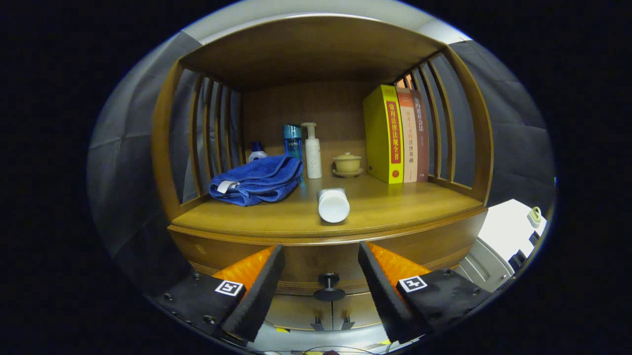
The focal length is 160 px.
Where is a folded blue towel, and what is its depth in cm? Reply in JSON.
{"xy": [257, 180], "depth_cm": 27.0}
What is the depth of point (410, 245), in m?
0.16
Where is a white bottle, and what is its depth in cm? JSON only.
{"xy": [333, 205], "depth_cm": 18.2}
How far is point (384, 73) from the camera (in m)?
0.34
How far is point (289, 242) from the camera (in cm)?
16.6
